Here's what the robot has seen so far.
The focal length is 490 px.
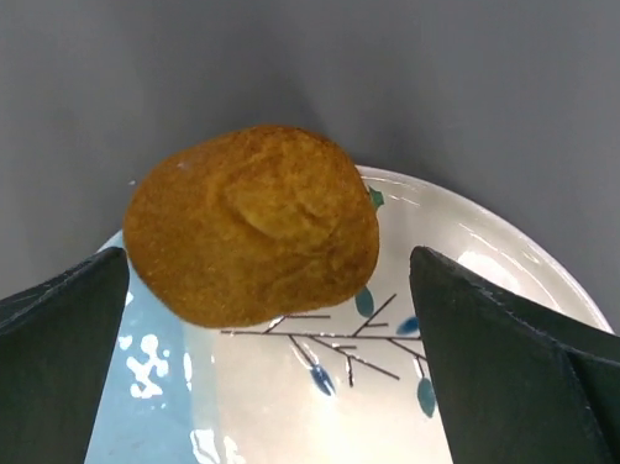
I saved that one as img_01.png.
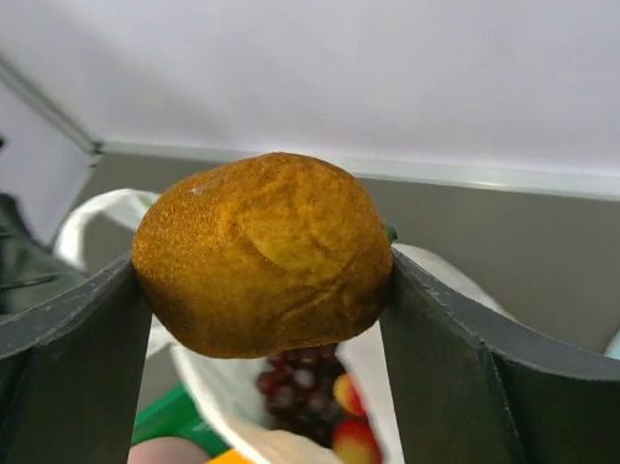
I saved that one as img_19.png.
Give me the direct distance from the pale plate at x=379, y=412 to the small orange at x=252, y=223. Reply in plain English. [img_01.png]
That's roughly 9.5cm.
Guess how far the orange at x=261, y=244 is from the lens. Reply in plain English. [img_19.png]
That's 11.0cm.
